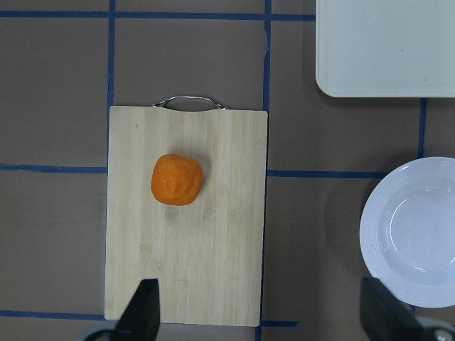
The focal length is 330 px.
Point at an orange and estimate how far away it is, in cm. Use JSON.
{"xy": [177, 180], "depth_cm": 44.2}
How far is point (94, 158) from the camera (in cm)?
52.3
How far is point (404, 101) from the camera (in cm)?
50.9
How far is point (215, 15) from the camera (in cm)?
51.0
